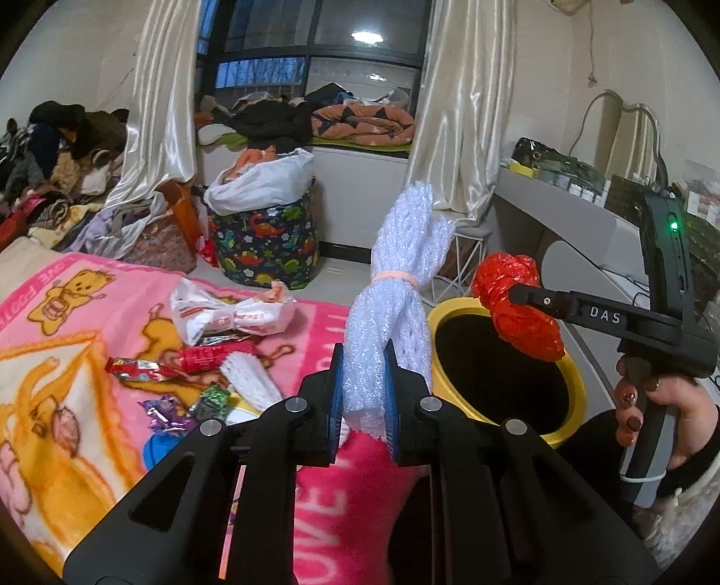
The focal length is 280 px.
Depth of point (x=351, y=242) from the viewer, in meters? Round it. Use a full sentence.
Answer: Point (x=351, y=242) lies at roughly 1.58 meters from the camera.
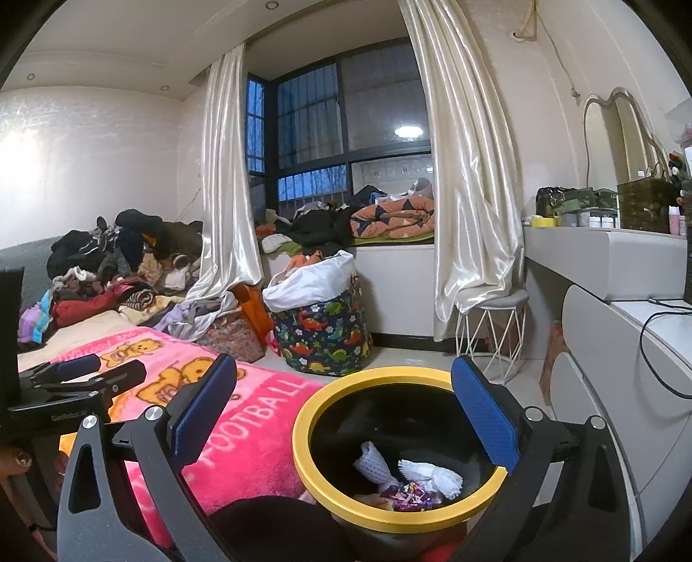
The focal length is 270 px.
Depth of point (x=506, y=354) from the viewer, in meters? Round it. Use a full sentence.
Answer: Point (x=506, y=354) lies at roughly 1.12 meters from the camera.
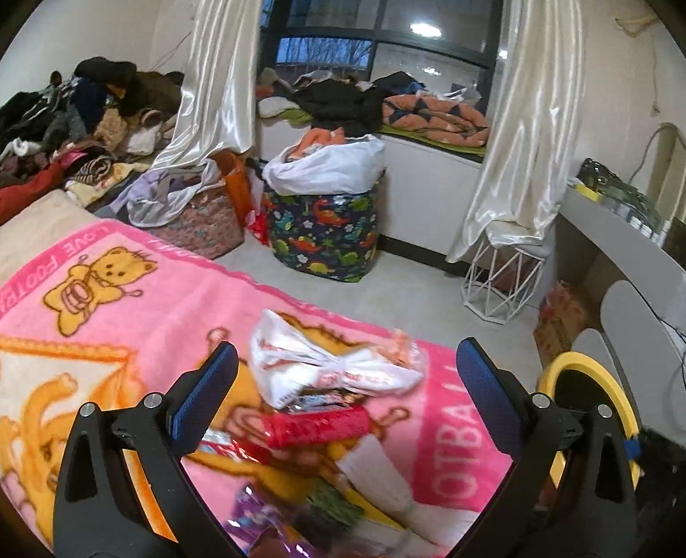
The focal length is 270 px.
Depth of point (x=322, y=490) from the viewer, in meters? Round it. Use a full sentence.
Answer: Point (x=322, y=490) lies at roughly 0.15 meters from the camera.
